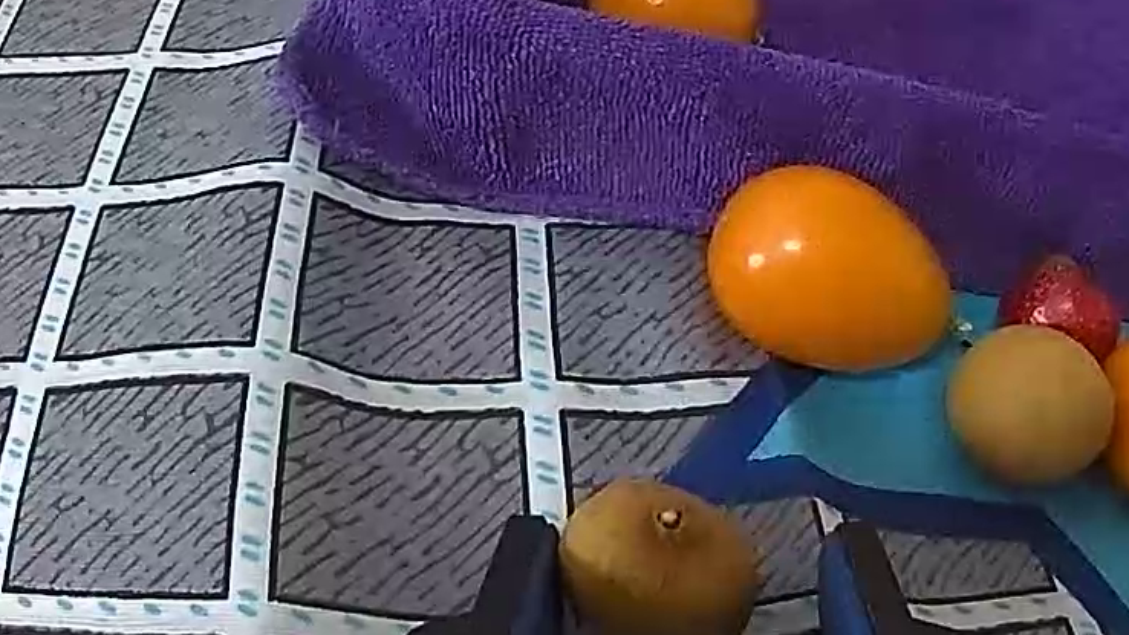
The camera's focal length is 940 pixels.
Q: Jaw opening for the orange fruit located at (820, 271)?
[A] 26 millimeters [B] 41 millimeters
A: B
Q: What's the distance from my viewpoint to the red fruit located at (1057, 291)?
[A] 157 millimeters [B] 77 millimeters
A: A
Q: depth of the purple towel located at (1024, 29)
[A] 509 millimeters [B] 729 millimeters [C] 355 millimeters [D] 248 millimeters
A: D
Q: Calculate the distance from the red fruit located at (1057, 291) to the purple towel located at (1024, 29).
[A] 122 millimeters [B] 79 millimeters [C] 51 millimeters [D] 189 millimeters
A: A
